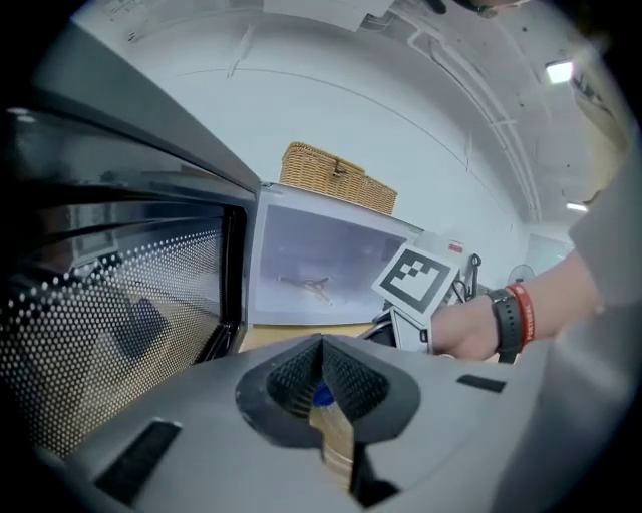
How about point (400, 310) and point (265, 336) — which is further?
point (265, 336)

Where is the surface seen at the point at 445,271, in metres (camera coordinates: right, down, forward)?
(0.112, 0.012, 0.113)

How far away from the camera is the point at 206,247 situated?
11.1 cm

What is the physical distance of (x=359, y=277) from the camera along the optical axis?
44.7 centimetres

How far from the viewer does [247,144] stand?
86.4 centimetres

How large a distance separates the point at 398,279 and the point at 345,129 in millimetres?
1324

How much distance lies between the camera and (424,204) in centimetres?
125.6

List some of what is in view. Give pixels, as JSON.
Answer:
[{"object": "door", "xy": [109, 332]}]

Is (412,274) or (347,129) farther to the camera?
(347,129)

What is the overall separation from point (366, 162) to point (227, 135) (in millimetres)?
1077

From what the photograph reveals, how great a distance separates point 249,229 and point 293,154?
0.189 meters

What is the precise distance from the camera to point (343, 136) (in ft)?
3.213

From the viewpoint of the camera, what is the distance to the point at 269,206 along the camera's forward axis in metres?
0.206

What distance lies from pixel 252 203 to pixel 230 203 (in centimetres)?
5.3

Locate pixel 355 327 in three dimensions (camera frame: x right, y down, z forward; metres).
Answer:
(0.082, 0.162, 0.331)

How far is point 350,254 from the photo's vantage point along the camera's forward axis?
47.6cm

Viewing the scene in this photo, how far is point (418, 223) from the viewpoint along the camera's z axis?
4.238 feet

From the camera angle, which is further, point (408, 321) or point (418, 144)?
point (418, 144)
